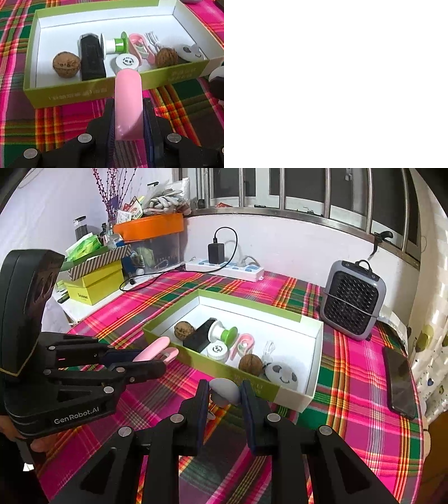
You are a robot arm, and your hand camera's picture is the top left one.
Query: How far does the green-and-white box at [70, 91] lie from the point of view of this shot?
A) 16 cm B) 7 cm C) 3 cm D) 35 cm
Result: A)
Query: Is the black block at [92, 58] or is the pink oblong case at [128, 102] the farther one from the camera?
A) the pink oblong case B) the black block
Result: B)
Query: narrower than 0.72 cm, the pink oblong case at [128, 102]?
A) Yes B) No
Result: B)
